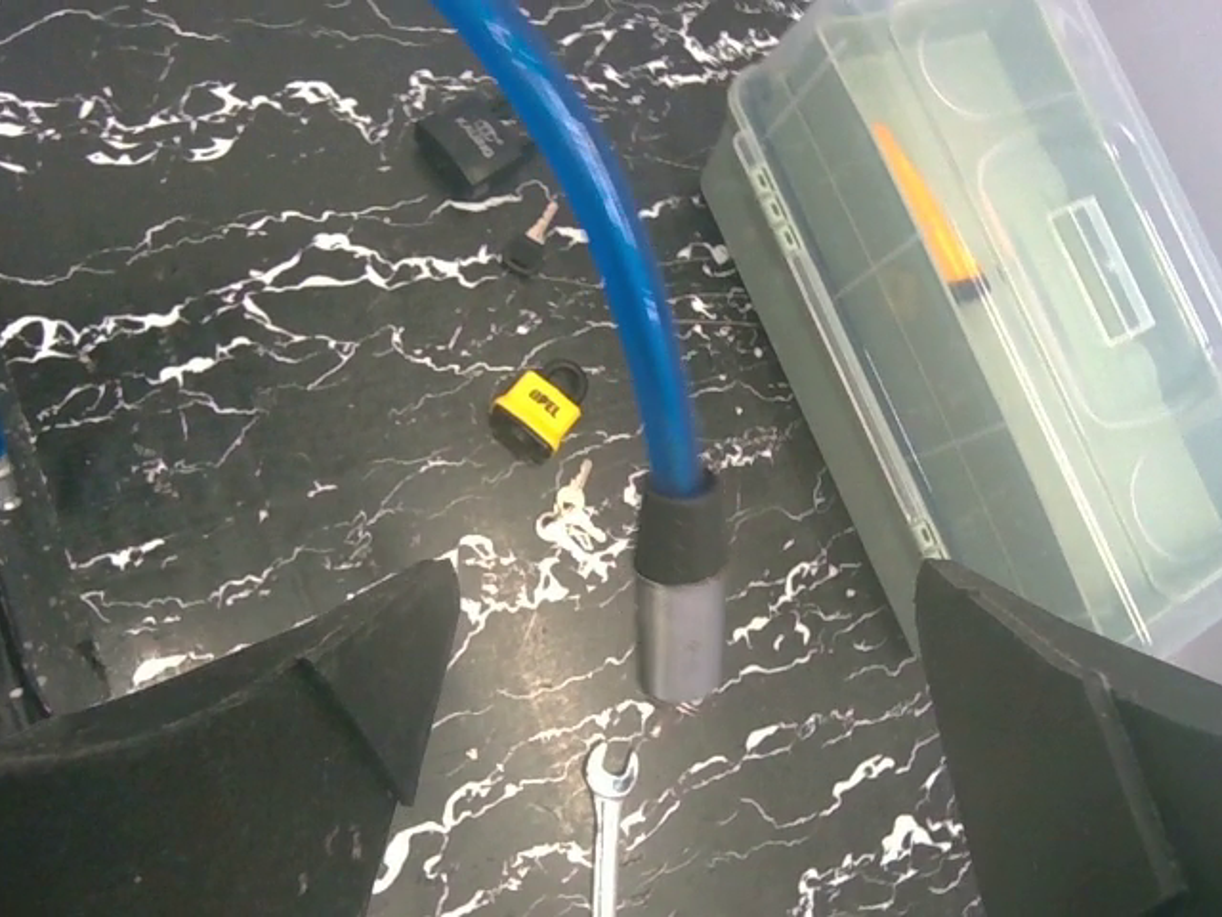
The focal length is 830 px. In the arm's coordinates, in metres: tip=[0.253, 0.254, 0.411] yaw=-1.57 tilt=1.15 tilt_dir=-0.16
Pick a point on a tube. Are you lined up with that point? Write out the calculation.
Tube: at (506, 62)
Where the gripper would land if lowered straight down: (458, 646)
Offset right in the image ≈ -0.032 m, ignoring height (the point only appears right of the landing spot because of the viewpoint)
Offset up in the image ≈ 0.091 m
Image right, in the arm's axes = (cos(yaw), sin(yaw)) = (cos(-1.57), sin(-1.57)) = (0.001, -1.000)
Image up, in the arm's axes = (-sin(yaw), cos(yaw)) = (1.000, 0.001)
Move = offset right · image right + offset up · image up = -0.032 · (0.001, -1.000) + 0.091 · (1.000, 0.001) = (0.091, 0.032) m
Goal = tip + move = (0.253, 0.254) + (0.091, 0.032) = (0.344, 0.286) m
Distance to move = √(0.091² + 0.032²) = 0.096 m
Lined up (within 0.02 m)? 0.096 ≥ 0.02, so no
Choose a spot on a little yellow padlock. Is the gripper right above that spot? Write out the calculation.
Little yellow padlock: at (535, 419)
Where the gripper would land if lowered straight down: (458, 646)
Offset right in the image ≈ 0.035 m
Offset up in the image ≈ 0.139 m
Image right, in the arm's axes = (cos(yaw), sin(yaw)) = (cos(-1.57), sin(-1.57)) = (0.001, -1.000)
Image up, in the arm's axes = (-sin(yaw), cos(yaw)) = (1.000, 0.001)
Move = offset right · image right + offset up · image up = 0.035 · (0.001, -1.000) + 0.139 · (1.000, 0.001) = (0.139, -0.035) m
Goal = tip + move = (0.253, 0.254) + (0.139, -0.035) = (0.392, 0.219) m
Distance to move = √(0.139² + (-0.035)²) = 0.143 m
Lined up (within 0.02 m)? 0.143 ≥ 0.02, so no
